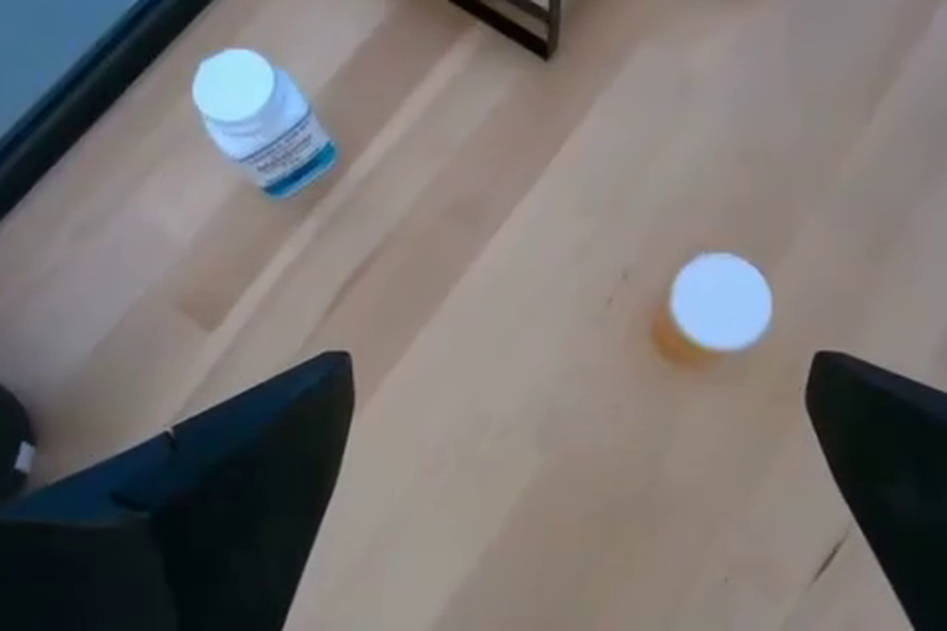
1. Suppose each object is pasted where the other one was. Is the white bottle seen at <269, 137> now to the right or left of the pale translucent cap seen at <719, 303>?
Right.
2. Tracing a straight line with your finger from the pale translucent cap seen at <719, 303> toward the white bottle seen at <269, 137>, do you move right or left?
Left.
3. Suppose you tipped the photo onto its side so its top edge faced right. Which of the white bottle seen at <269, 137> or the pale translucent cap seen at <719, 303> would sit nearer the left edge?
The pale translucent cap.
